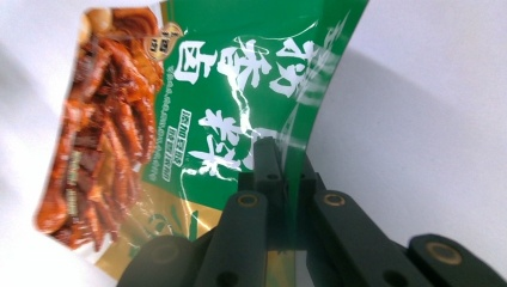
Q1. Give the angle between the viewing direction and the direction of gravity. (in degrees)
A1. 19

